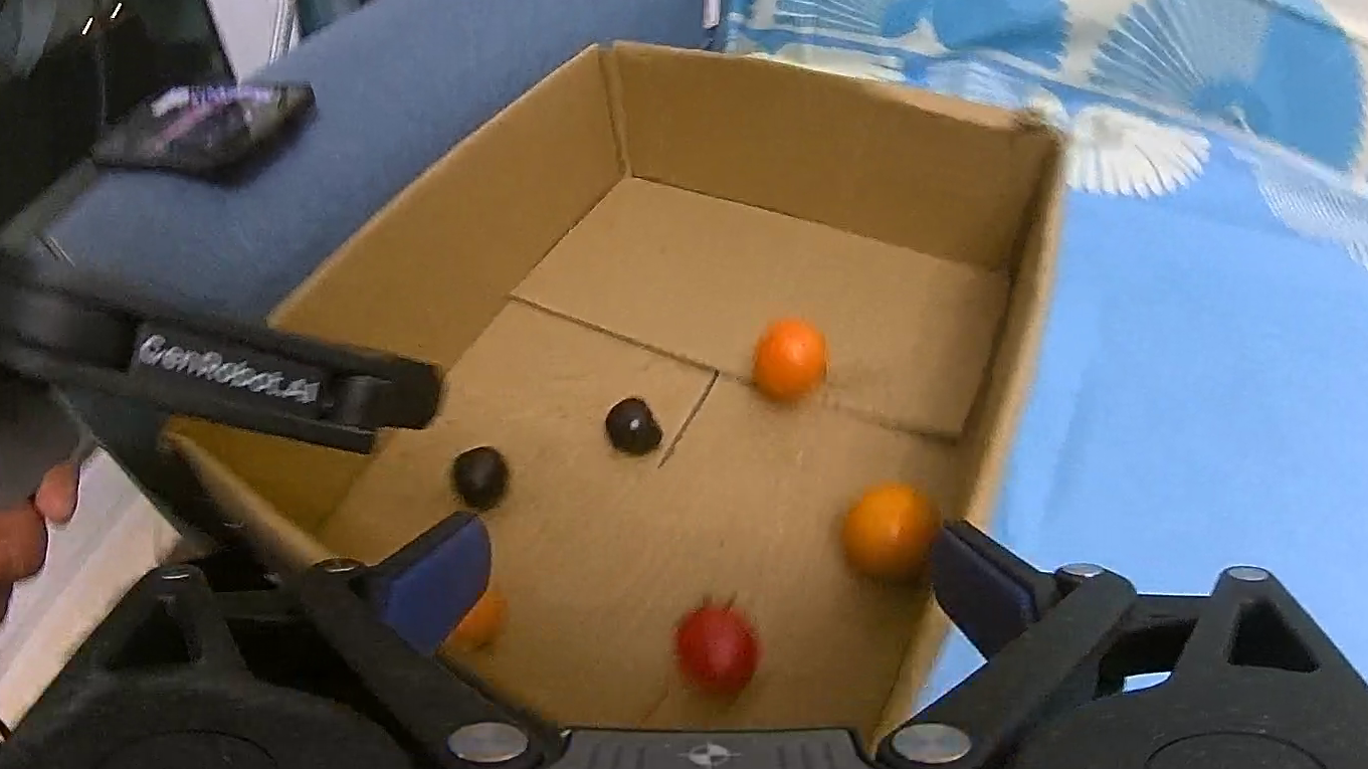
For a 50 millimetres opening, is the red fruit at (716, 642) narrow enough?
yes
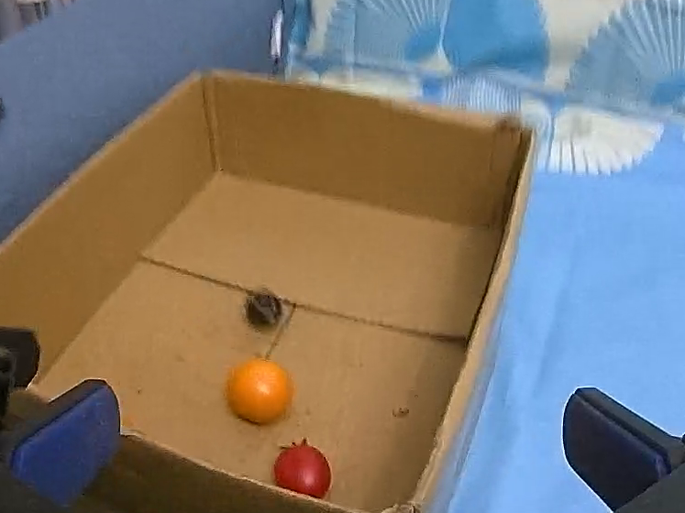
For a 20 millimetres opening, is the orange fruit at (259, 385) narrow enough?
no
